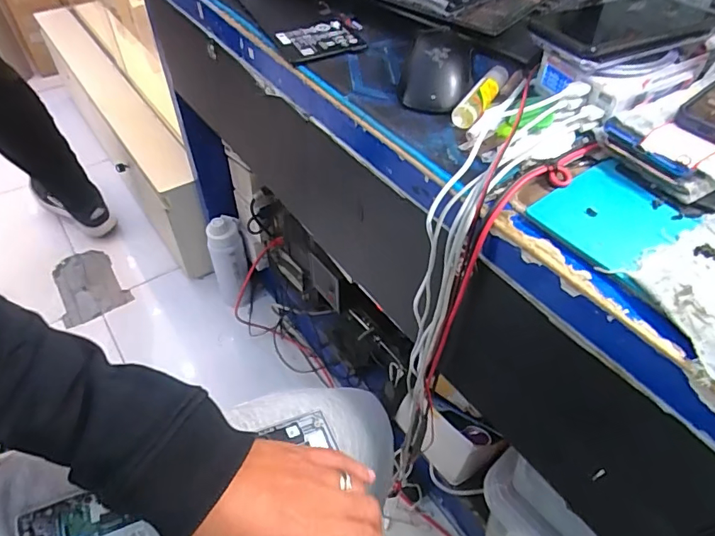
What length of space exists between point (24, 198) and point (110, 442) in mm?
1424

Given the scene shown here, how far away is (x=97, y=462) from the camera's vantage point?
273 millimetres

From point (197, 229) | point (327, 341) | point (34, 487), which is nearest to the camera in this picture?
point (34, 487)

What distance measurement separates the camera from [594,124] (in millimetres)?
407

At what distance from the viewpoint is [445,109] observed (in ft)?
1.432

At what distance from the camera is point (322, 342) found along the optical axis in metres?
1.097

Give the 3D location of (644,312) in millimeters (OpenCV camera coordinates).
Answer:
(174, 27, 297)

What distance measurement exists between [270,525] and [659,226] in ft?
1.041

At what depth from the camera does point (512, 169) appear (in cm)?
37.6

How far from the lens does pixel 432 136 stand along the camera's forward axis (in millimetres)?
417

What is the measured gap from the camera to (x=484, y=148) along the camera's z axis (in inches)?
15.67

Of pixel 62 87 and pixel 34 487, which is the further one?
pixel 62 87

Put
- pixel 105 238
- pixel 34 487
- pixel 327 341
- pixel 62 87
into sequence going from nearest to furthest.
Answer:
pixel 34 487
pixel 327 341
pixel 105 238
pixel 62 87

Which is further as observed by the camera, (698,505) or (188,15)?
(188,15)

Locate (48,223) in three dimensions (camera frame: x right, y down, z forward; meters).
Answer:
(-0.893, -0.130, 1.418)

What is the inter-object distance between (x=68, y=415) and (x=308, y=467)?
148 millimetres

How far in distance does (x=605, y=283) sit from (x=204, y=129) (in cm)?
81.1

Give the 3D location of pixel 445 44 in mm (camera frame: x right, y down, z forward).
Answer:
(80, -204, 446)

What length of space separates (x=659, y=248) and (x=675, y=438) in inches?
5.10

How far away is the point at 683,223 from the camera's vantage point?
0.338m

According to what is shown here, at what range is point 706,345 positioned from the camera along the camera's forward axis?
10.78 inches

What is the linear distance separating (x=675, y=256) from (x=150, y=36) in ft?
5.401

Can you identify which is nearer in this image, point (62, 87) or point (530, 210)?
point (530, 210)
